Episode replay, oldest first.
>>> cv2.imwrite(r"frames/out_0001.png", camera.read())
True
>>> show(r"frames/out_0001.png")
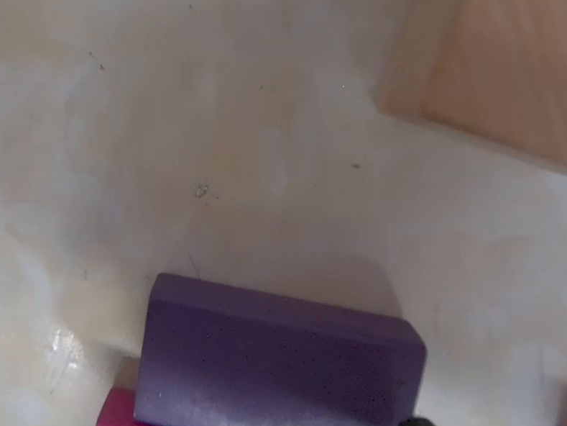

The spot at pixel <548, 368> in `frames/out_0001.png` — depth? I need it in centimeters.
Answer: 13.3 centimetres.
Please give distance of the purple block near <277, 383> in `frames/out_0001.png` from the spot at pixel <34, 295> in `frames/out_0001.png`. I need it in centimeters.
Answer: 6.4 centimetres.
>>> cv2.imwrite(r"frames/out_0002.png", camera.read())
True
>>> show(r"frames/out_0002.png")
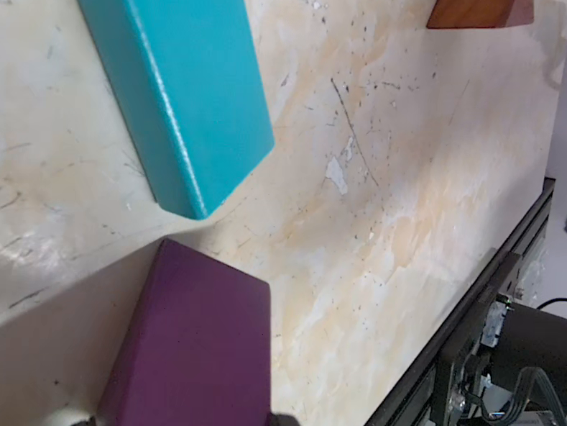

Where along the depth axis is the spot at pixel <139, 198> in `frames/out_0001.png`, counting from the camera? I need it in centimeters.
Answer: 11.5 centimetres.
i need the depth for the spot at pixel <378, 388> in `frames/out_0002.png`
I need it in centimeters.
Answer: 27.8 centimetres.
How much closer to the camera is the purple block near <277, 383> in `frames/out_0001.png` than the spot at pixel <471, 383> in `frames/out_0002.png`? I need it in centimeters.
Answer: 27.9 centimetres.
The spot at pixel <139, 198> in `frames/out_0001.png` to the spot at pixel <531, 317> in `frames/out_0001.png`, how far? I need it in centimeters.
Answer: 9.6 centimetres.
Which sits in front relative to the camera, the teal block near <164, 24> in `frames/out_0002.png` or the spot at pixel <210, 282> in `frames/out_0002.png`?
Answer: The teal block near <164, 24> in `frames/out_0002.png`.
